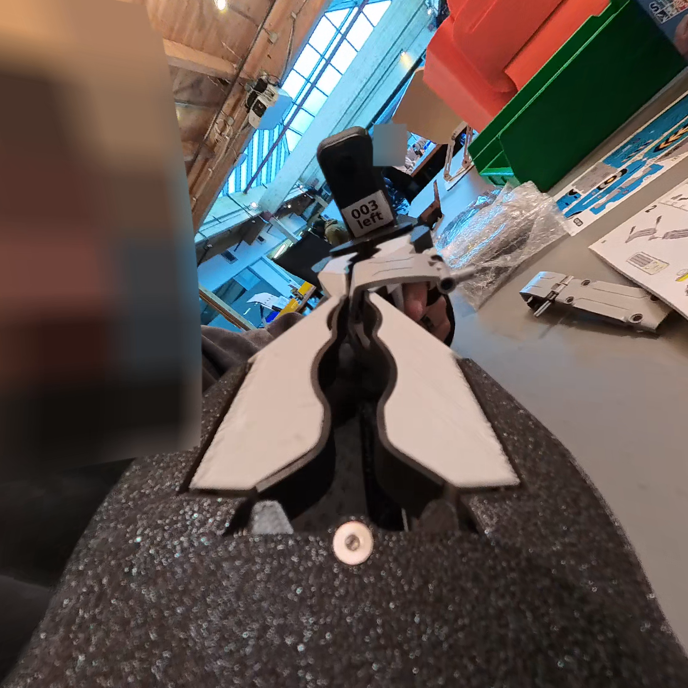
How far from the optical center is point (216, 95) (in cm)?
468.8

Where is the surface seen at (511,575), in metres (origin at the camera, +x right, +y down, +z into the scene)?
(0.024, 0.033, 0.048)

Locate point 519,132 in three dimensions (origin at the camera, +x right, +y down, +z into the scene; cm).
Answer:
(22.1, -26.7, 39.7)

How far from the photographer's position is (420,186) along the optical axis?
3.15 m

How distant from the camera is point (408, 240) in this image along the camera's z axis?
21.7 cm

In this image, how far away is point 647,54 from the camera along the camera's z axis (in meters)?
0.35

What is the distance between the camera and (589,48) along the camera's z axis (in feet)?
1.14

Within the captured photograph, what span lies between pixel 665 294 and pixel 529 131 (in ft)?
1.11

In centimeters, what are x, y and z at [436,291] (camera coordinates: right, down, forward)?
(6.8, -3.9, 23.6)

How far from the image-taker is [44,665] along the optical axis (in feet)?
0.15

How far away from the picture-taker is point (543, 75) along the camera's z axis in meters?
0.52

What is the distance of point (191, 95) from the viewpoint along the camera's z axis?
170.08 inches

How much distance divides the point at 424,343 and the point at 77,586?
0.09m

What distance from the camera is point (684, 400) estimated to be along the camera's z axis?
0.496 feet

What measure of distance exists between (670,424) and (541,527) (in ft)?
0.49

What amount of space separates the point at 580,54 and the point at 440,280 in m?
0.44

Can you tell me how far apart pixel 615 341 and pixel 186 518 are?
0.24 m

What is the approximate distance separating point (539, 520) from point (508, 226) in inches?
14.03
